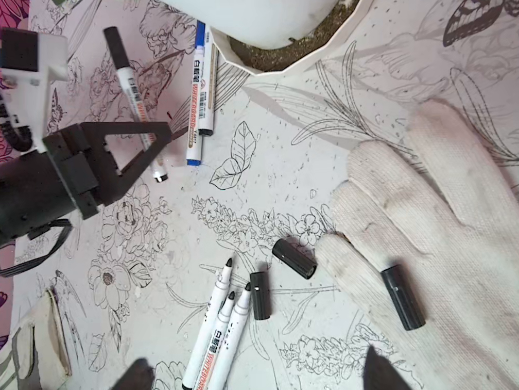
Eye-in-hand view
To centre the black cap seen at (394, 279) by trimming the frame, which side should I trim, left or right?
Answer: Left.
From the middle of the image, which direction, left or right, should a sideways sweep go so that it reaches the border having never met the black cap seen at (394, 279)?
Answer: Left.
